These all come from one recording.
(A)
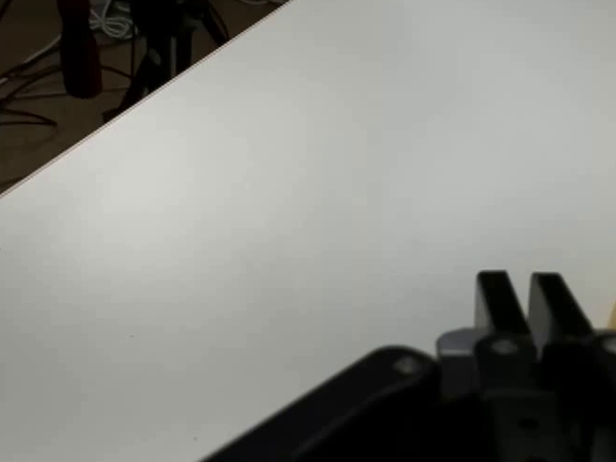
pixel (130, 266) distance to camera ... 28.8 centimeters
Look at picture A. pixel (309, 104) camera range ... 37.7 centimeters
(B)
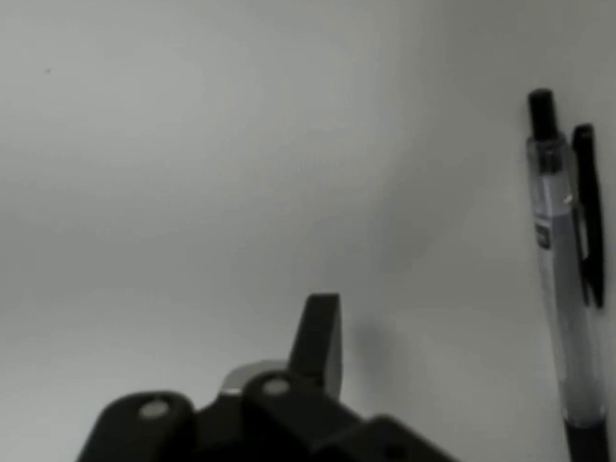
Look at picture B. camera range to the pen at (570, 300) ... 17.0 centimeters
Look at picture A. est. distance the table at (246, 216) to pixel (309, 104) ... 9.1 centimeters
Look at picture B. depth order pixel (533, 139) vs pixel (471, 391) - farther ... pixel (471, 391)
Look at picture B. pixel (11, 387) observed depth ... 21.9 centimeters
